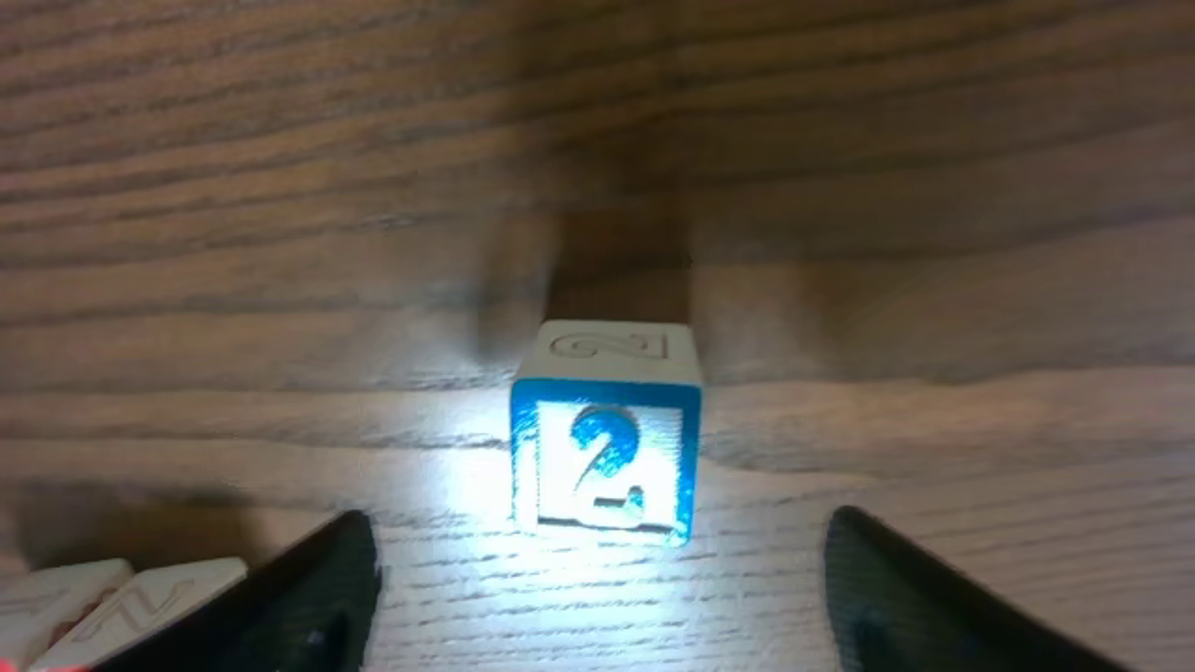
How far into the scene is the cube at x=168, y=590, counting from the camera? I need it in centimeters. Approximately 13.7 centimeters.
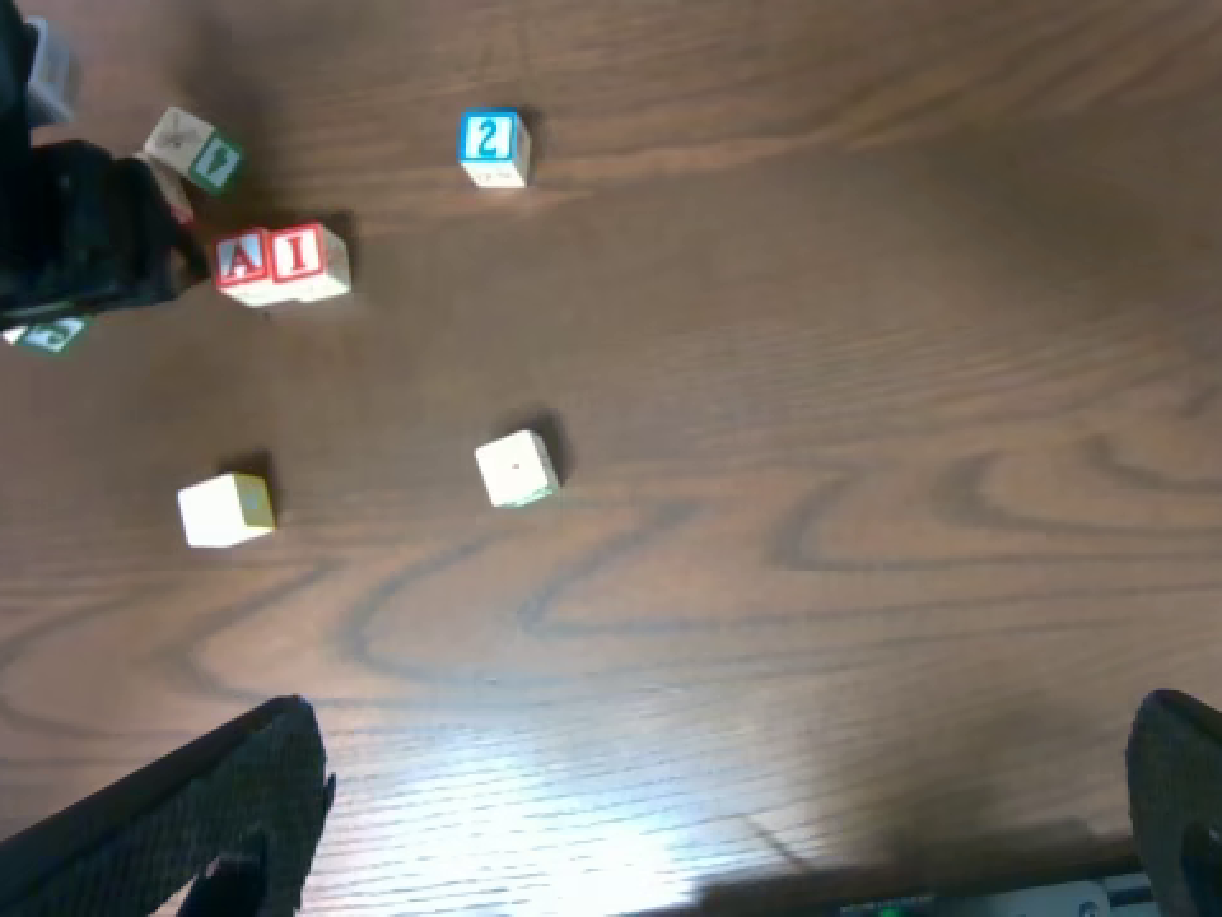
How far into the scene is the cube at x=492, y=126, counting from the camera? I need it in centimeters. Approximately 44.0 centimeters.
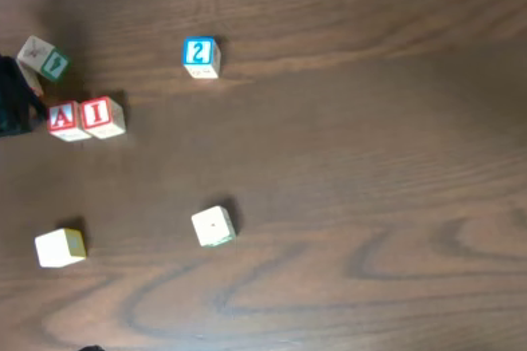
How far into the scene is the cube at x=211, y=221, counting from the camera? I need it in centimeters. Approximately 41.6 centimeters.
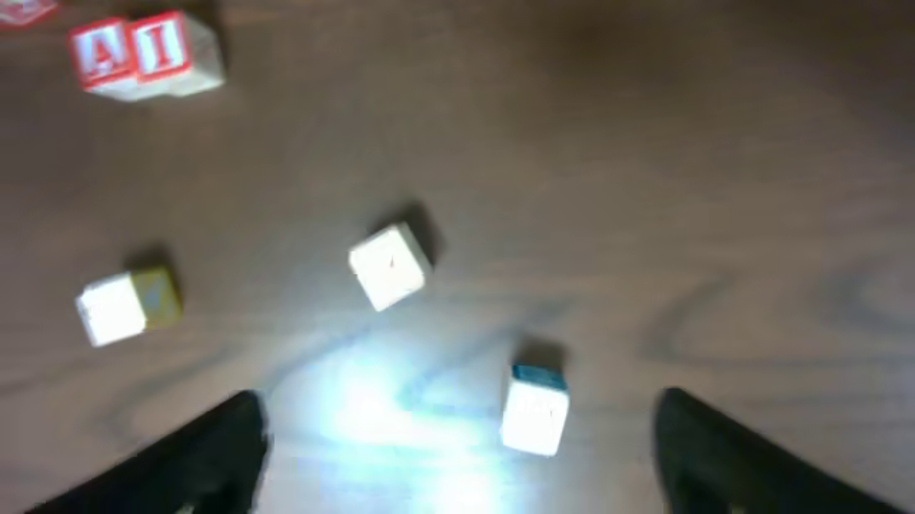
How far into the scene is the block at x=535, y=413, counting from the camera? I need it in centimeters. Approximately 23.4 centimeters.
